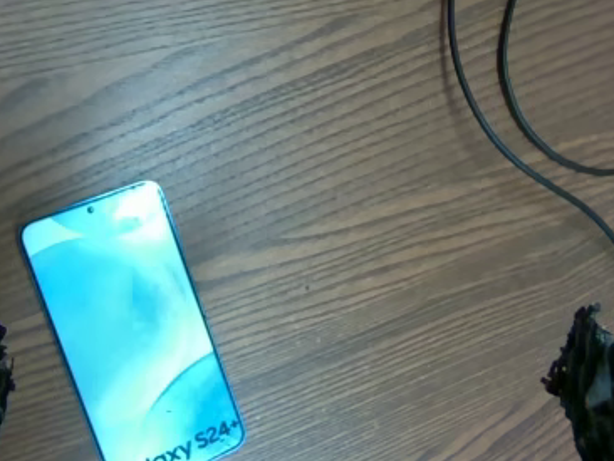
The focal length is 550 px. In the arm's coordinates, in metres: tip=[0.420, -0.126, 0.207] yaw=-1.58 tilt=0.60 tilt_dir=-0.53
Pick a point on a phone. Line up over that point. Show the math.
Phone: at (104, 255)
Going straight down, the gripper lands at: (142, 249)
Offset right in the image ≈ -0.019 m
Offset up in the image ≈ -0.003 m
Image right, in the arm's axes = (cos(yaw), sin(yaw)) = (cos(-1.58), sin(-1.58)) = (-0.009, -1.000)
Image up, in the arm's axes = (-sin(yaw), cos(yaw)) = (1.000, -0.009)
Move = offset right * image right + offset up * image up = -0.019 * (-0.009, -1.000) + (-0.003) * (1.000, -0.009) = (-0.003, 0.019) m
Target = tip + move = (0.420, -0.126) + (-0.003, 0.019) = (0.417, -0.107) m
Distance to move = sqrt((-0.003)^2 + 0.019^2) = 0.019 m
Lined up before moving (within 0.02 m)? 0.019 < 0.02, so yes
